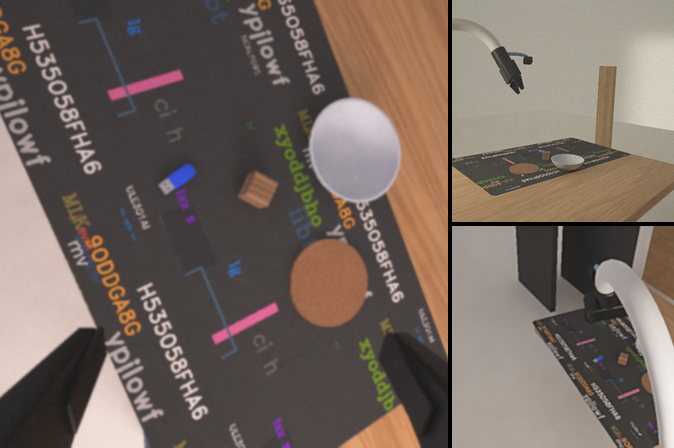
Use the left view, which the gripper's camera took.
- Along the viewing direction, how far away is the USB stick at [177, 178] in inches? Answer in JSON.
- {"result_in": 14.2}
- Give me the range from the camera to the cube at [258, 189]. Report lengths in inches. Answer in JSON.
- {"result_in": 14.2}
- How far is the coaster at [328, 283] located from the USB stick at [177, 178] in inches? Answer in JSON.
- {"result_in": 8.3}
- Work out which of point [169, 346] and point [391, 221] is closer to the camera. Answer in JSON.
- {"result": "point [169, 346]"}
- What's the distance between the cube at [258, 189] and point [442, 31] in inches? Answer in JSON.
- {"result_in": 14.3}
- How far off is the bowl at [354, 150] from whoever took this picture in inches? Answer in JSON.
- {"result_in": 16.6}
